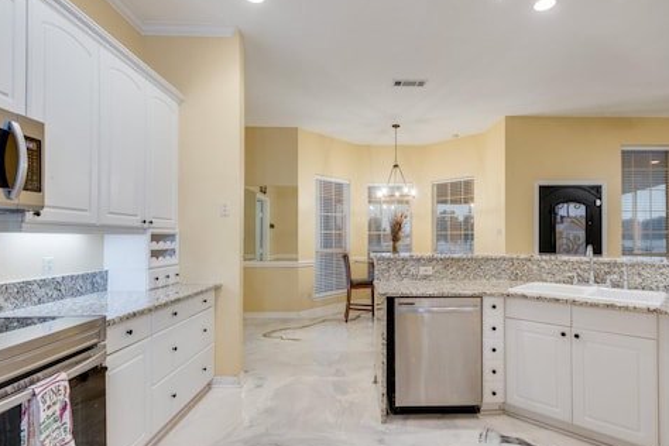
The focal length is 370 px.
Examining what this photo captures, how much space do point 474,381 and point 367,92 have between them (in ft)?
11.2

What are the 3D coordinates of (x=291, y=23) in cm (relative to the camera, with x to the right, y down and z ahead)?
(-33, -163, 313)

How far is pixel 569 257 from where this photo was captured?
2.74 meters

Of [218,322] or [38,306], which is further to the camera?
[218,322]

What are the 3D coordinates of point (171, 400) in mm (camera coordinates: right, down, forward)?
(-1047, 1159, 2473)

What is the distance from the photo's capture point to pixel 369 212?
22.4ft

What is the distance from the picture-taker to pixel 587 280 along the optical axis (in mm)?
2586

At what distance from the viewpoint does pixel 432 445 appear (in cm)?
218

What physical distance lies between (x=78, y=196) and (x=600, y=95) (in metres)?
5.34

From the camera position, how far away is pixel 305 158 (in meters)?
6.01

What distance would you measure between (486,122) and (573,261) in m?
3.43

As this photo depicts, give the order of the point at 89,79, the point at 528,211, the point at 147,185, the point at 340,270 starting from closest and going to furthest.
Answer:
the point at 89,79 → the point at 147,185 → the point at 528,211 → the point at 340,270

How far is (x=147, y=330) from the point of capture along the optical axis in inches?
88.4

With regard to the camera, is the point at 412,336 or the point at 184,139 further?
the point at 184,139

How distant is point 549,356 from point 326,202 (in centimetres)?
456

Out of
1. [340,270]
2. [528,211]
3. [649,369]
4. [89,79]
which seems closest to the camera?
[649,369]

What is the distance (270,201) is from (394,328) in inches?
149

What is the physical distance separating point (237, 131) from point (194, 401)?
2.17 meters

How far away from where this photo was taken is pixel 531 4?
8.95ft

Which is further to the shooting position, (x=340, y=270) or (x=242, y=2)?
(x=340, y=270)

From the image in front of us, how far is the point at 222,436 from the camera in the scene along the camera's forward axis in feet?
7.89

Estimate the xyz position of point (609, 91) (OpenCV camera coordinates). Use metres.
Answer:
(3.30, -1.58, 4.16)

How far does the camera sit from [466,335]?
8.19 feet
